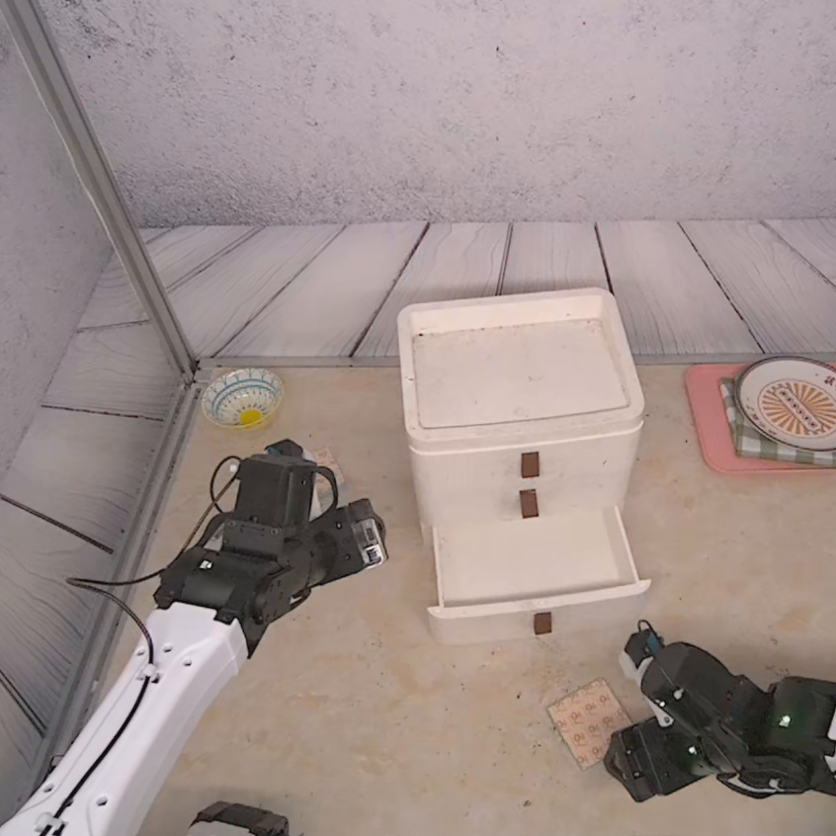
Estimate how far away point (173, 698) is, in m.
0.479
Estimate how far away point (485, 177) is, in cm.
103.1
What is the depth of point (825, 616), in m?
0.947
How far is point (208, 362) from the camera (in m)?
1.281
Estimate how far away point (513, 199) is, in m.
1.059
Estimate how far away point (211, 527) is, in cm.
61.6
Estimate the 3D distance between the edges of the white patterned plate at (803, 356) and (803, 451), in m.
0.170
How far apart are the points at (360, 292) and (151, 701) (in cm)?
79.9
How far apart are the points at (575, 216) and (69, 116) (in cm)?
66.7
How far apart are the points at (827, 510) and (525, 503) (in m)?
0.455
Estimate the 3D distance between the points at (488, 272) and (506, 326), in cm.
23.3
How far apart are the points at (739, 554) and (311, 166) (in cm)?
78.3
